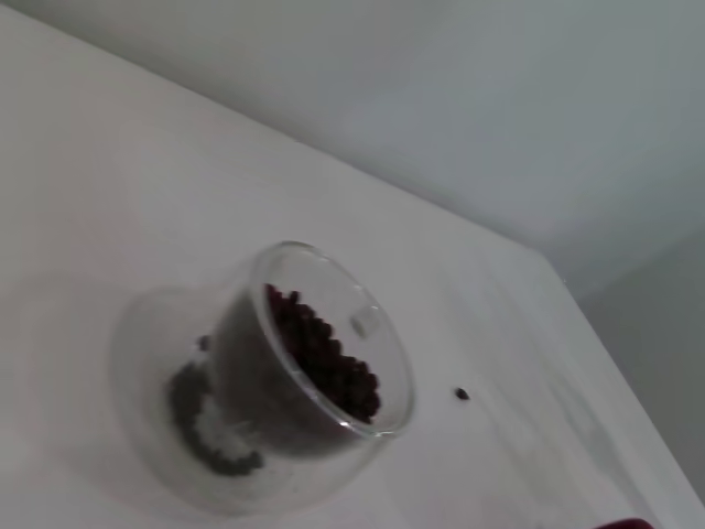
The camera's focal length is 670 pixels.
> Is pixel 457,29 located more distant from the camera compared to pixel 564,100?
no
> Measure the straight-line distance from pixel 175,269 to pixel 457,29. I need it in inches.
Straight line: 12.3 in.
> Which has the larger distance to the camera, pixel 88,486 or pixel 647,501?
Pixel 647,501 lies farther out.
